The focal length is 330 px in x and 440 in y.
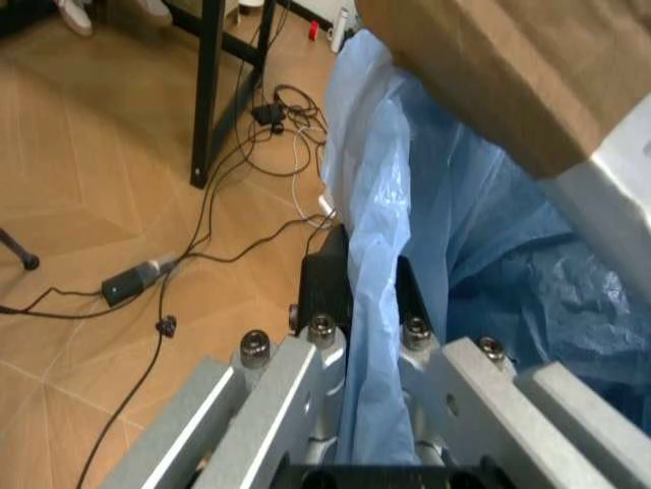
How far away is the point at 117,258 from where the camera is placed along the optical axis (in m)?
0.96

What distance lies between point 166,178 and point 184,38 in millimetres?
872

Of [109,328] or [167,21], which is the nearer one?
[109,328]

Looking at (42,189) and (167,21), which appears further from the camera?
(167,21)

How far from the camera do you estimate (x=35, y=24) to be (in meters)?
1.38

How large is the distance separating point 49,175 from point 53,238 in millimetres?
209

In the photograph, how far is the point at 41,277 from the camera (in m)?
0.87

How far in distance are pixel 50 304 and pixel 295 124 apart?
1.14 metres

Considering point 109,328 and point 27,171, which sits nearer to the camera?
point 109,328

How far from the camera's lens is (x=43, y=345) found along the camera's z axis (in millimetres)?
785

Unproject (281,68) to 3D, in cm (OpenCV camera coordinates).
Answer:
(-23.7, -79.6, 191.8)

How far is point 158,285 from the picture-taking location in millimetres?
961

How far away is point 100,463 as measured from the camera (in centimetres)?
70.6

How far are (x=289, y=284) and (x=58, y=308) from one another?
635mm

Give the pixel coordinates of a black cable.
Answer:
[203,234]

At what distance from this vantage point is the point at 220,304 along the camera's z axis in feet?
3.28

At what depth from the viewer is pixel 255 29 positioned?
2.10 metres

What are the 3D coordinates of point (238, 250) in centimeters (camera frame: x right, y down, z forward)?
(-28.6, -0.1, 113.3)
